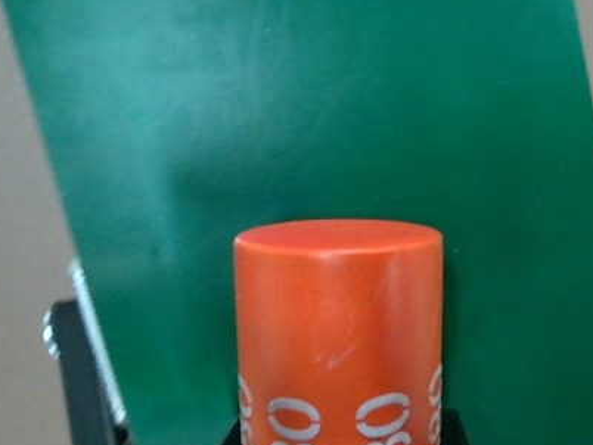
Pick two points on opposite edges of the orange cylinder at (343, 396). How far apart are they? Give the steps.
True span ≈ 4.3 cm
Opposite edges: (239, 396), (441, 396)
Span in the image = 441 − 239 = 202 px
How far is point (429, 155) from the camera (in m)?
0.161
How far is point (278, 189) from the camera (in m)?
0.157
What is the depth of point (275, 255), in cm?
10.8
